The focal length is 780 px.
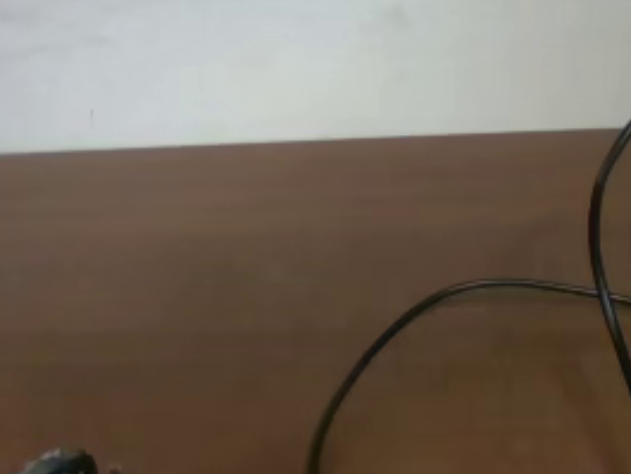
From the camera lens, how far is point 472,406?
0.351 meters

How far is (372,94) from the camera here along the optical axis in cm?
62.1

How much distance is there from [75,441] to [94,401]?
28 mm

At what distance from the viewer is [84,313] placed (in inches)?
19.05

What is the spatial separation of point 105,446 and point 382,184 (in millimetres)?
267

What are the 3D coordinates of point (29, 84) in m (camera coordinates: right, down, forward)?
(-0.227, -0.126, 0.687)

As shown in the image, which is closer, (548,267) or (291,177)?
(548,267)

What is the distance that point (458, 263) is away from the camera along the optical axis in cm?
45.8

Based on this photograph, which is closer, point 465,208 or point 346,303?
point 346,303

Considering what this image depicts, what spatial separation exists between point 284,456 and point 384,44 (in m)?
0.355

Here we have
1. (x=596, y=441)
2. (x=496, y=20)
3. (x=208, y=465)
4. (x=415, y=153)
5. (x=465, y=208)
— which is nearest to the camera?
(x=596, y=441)

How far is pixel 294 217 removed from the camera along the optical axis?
54.1cm

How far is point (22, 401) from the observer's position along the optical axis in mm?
422

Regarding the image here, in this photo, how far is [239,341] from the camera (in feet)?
1.415

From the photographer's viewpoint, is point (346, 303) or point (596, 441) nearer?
point (596, 441)

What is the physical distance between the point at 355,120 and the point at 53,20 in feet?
0.810

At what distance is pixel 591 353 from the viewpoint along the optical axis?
0.365 metres

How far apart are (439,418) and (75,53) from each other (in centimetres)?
45.8

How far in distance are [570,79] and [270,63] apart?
237mm

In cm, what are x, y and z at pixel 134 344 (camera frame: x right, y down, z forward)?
(-9.4, 5.7, 44.8)

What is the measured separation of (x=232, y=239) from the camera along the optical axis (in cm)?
53.2

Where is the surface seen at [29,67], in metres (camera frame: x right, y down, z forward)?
(-0.224, -0.138, 0.680)

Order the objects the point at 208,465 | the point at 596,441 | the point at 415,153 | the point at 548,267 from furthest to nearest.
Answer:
the point at 415,153
the point at 548,267
the point at 208,465
the point at 596,441
